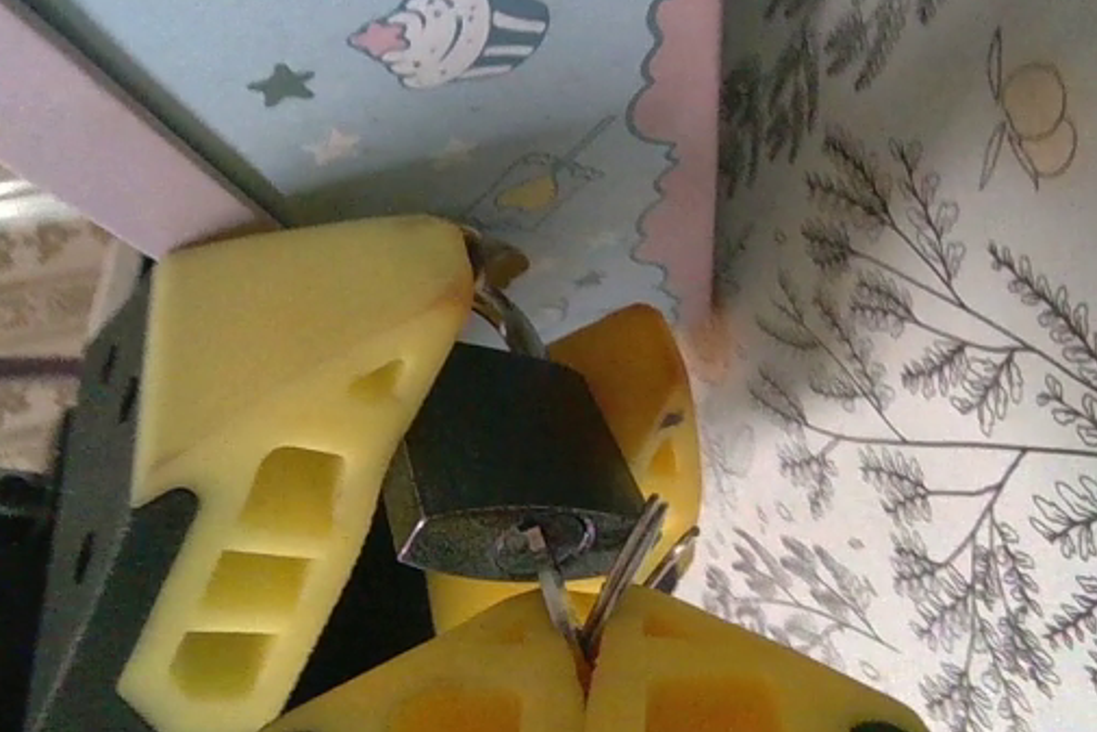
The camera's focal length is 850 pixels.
(1) Teleop here, how wide is the padlock so I can set the jaws? Use a full sentence.
Solution: The real-world width of the padlock is close to 3.0 centimeters.
(2) Looking at this photo, what's the depth of the key? Use a full sentence.
Solution: The key sits 9.9 centimeters from the camera.
(3) Estimate depth: the padlock. Use a full sentence.
Solution: The padlock sits 9.8 centimeters from the camera.
